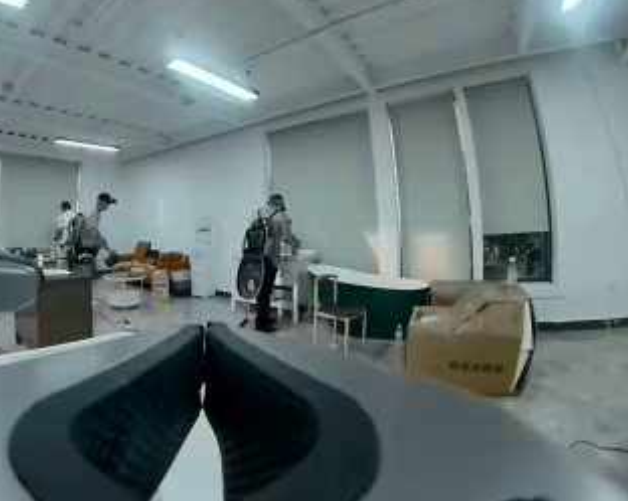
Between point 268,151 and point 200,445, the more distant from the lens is point 268,151.
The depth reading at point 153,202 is 5.27 m.
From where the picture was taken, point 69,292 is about 1.94 m away.
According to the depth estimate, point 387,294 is 3.14 m from the camera.
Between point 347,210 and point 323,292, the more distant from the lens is point 347,210.
